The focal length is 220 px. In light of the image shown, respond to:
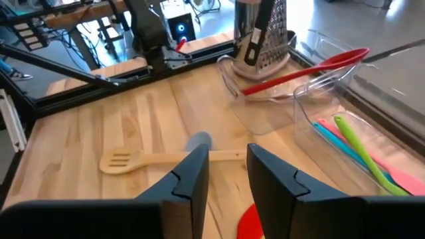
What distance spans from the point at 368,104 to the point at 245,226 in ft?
1.147

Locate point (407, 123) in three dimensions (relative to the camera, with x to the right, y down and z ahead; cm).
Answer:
(35.5, 1.1, 38.6)

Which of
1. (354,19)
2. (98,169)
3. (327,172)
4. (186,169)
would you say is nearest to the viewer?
(186,169)

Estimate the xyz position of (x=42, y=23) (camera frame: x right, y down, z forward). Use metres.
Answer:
(-1.095, -0.611, 1.386)

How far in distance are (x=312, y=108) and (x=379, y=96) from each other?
13.4 centimetres

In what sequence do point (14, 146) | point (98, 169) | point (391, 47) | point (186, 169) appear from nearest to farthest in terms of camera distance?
point (186, 169), point (98, 169), point (14, 146), point (391, 47)

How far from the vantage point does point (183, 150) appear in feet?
1.428

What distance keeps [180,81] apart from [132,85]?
5.35 inches

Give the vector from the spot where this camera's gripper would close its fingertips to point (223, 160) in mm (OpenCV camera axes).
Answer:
(11, 55, 265)

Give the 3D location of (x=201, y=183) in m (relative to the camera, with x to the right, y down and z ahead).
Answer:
(-0.003, 0.023, 0.076)

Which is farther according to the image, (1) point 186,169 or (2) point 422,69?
(2) point 422,69

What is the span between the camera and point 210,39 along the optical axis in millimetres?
766

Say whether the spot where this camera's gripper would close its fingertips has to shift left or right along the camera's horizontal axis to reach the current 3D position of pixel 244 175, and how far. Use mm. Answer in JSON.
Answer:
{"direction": "right", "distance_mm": 49}

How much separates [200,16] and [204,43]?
267.1 cm

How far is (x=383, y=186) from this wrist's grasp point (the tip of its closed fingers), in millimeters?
337

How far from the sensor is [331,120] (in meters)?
0.437

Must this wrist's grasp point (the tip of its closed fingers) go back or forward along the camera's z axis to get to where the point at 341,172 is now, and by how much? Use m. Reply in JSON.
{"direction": "forward", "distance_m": 0.248}

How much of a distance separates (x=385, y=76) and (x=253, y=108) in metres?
1.875

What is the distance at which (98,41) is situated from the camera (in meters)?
2.590

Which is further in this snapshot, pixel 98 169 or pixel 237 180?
pixel 98 169

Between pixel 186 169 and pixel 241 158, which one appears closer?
pixel 186 169

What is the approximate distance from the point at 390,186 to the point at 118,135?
510mm

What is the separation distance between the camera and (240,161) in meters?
0.401

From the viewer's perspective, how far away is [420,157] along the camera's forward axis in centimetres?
35.5

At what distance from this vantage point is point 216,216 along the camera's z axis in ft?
1.101

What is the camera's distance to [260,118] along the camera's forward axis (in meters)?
0.471

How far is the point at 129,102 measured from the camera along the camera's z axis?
0.578 m
